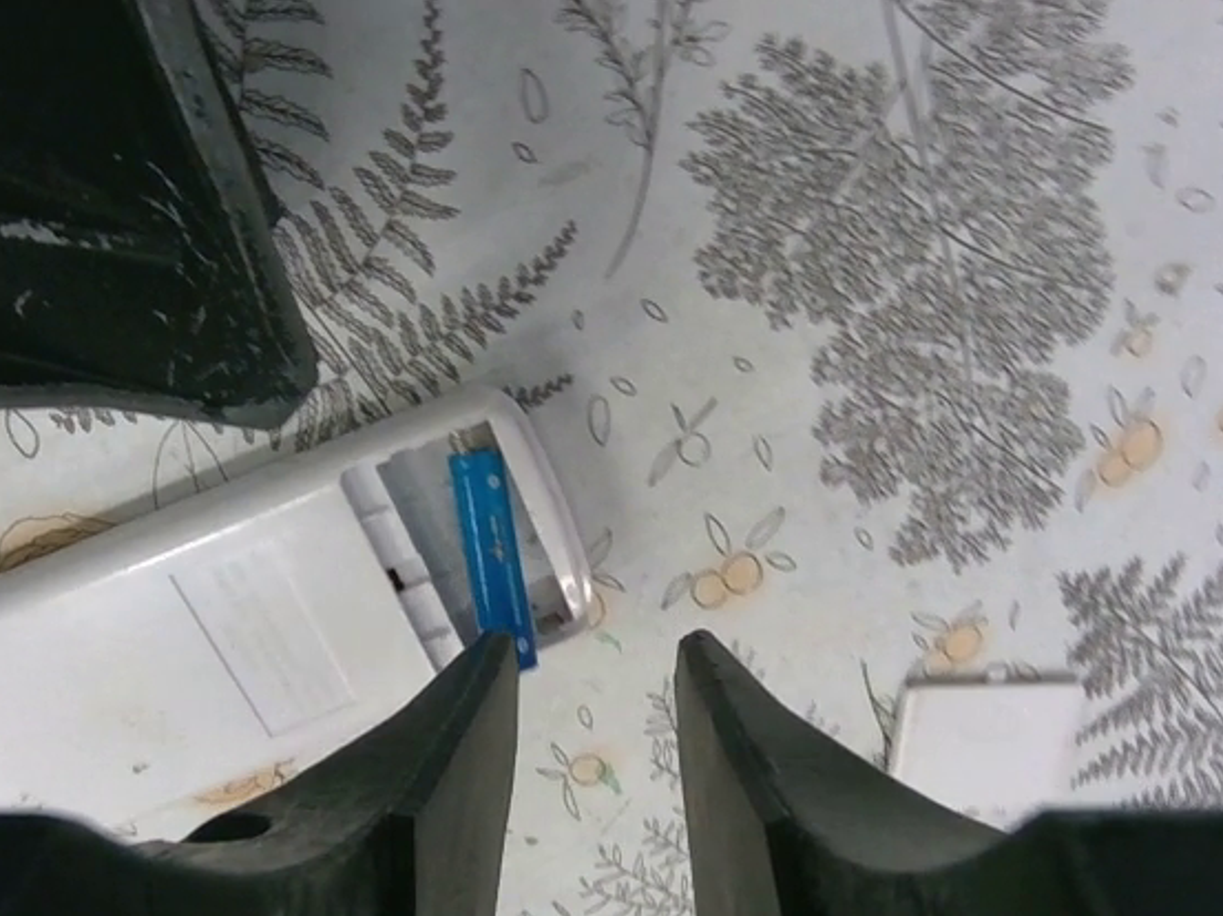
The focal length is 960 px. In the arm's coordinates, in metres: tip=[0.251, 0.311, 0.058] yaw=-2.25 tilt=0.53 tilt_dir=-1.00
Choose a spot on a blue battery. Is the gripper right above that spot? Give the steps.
Blue battery: pixel (483, 490)
Spot straight below the gripper: (559, 553)
Gap right in the picture ≈ -0.015 m
Gap up in the picture ≈ 0.016 m
Picture right, in the arm's axes = (cos(yaw), sin(yaw)) = (cos(-2.25), sin(-2.25)) = (-0.628, -0.778)
Picture up, in the arm's axes = (-sin(yaw), cos(yaw)) = (0.778, -0.628)
Move = gap right * picture right + gap up * picture up = -0.015 * (-0.628, -0.778) + 0.016 * (0.778, -0.628) = (0.022, 0.002) m
Goal = tip + move = (0.251, 0.311) + (0.022, 0.002) = (0.273, 0.313) m
Length of the move = sqrt(0.022^2 + 0.002^2) = 0.022 m
Lined up (within 0.02 m)? 0.022 >= 0.02, so no
